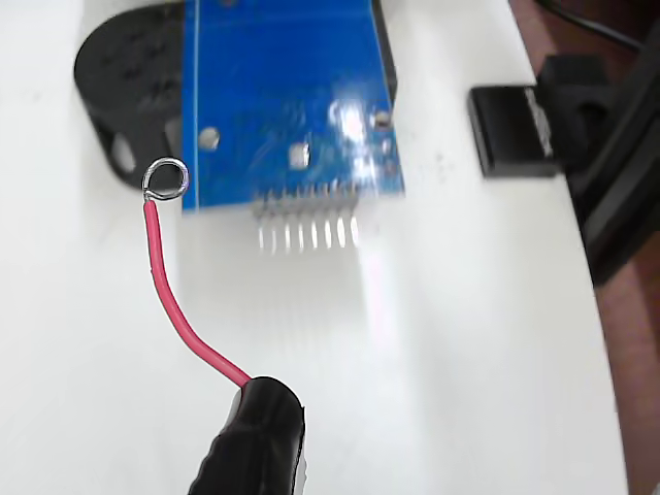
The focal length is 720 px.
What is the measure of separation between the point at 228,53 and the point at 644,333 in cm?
62.2

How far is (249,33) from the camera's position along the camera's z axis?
0.309 metres

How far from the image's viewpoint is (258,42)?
307 mm

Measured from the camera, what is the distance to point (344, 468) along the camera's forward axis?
0.306 meters

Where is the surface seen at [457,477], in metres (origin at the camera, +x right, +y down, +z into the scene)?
(0.049, 0.104, 0.306)

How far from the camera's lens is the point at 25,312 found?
1.041 ft

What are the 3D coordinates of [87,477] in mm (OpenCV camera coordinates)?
(-120, 104, 288)

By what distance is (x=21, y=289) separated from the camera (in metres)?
0.322

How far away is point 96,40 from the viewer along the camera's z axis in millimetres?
346

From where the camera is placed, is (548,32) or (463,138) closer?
(463,138)

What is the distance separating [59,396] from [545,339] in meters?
0.234

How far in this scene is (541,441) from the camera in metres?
0.314

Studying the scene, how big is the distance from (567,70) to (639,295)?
46.3 cm

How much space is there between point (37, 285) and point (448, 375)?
20.5cm

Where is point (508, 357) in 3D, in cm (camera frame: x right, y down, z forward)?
(7.5, 5.0, 32.5)

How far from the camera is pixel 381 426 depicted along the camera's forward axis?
1.030 ft

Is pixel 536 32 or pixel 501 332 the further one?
pixel 536 32

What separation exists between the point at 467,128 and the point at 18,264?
0.251 meters

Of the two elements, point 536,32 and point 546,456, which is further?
point 536,32

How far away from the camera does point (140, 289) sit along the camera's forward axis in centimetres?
32.8

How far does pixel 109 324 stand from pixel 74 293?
0.025 meters
